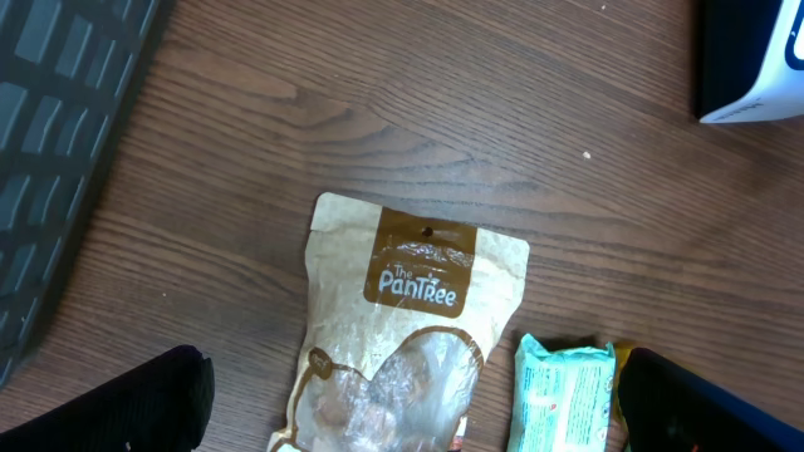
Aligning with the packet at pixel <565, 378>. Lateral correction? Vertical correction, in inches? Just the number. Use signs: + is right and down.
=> [+4.6, +6.0]
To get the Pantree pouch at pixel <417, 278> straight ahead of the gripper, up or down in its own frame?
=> down
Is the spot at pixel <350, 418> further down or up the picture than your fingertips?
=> down
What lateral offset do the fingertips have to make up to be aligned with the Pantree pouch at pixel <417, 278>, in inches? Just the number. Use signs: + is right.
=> +0.4
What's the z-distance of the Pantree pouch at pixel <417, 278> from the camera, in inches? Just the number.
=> 10.6
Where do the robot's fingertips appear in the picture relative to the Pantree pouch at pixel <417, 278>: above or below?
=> below
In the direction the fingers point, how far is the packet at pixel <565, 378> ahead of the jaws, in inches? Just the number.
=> 5.6
